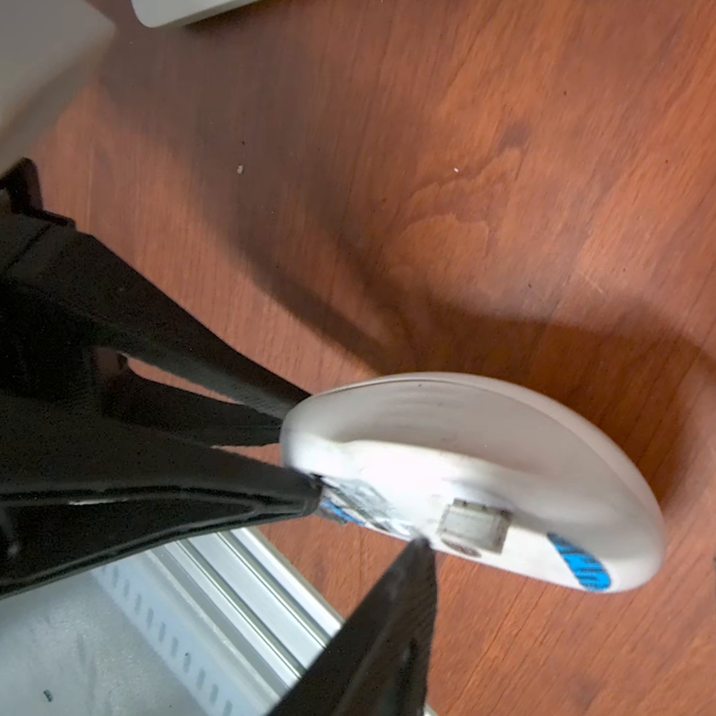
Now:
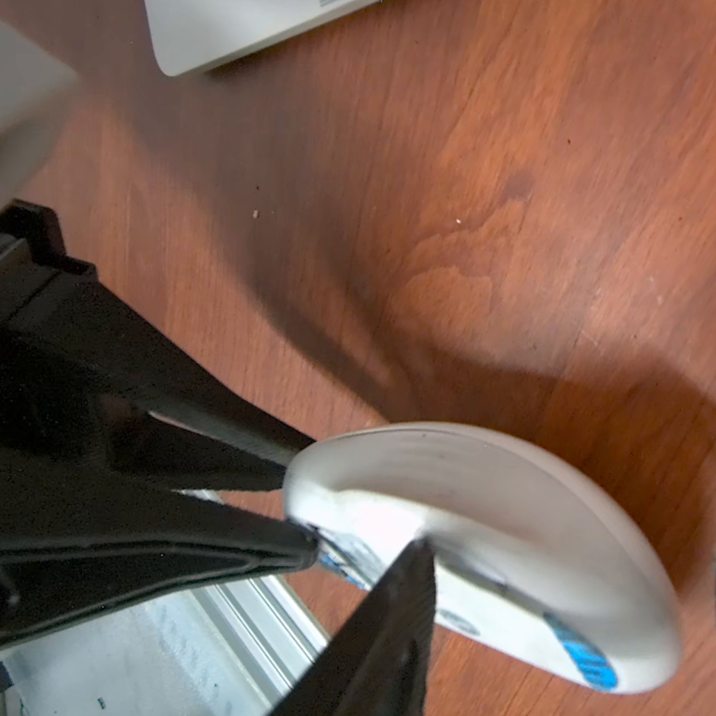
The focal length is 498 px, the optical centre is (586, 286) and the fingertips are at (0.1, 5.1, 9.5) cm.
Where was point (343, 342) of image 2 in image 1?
[334, 294]
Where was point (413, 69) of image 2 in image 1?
[412, 24]
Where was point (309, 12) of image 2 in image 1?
out of view
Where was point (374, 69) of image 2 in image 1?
[371, 25]
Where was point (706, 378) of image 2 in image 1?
[686, 304]
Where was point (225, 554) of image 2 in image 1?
[231, 500]
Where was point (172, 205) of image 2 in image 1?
[144, 162]
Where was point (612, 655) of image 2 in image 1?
[606, 560]
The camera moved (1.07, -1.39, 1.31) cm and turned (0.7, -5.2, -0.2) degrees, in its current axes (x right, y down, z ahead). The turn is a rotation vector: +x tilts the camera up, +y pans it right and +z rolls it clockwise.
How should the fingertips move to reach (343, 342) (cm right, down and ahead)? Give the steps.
In image 1: (334, 294)
Lens distortion: small
With the camera's turn undone = (334, 294) rotated by (-0.7, 5.2, 0.2) degrees = (388, 299)
Parallax in x = 388 − 343 = 45 px
Pixels from centre = 388 − 586 = -198 px
Depth = (focal length × move right − pixels from centre × move ahead) ÷ parallax = (498 × 1.07 − (-198) × 1.31) ÷ 45 = (532.86 − (-259.38)) ÷ 45 = 792.24 ÷ 45 = 17.6 cm
Right of the camera ≈ -8.5 cm
Down from the camera ≈ 1.8 cm
From the fingertips = (right, down, depth) − fingertips = (-8.5, 1.8, 17.6) − (0.1, 5.1, 9.5) = (-8.6, -3.3, 8.1) cm
Is that point where the fingertips would close? no
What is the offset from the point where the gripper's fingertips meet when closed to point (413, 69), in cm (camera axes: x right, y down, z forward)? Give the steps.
In image 1: (412, 24)
Lens distortion: small
With the camera's turn undone = (412, 24) rotated by (-0.7, 5.2, 0.2) degrees = (463, 38)
Parallax in x = 463 − 413 = 50 px
Pixels from centre = 463 − 586 = -123 px
Depth = (focal length × move right − pixels from centre × move ahead) ÷ parallax = (498 × 1.07 − (-123) × 1.31) ÷ 50 = (532.86 − (-161.13)) ÷ 50 = 693.99 ÷ 50 = 13.9 cm
Right of the camera ≈ -4.8 cm
Down from the camera ≈ -5.7 cm
From the fingertips = (right, down, depth) − fingertips = (-4.8, -5.7, 13.9) − (0.1, 5.1, 9.5) = (-4.9, -10.8, 4.4) cm
Is that point where the fingertips would close? no
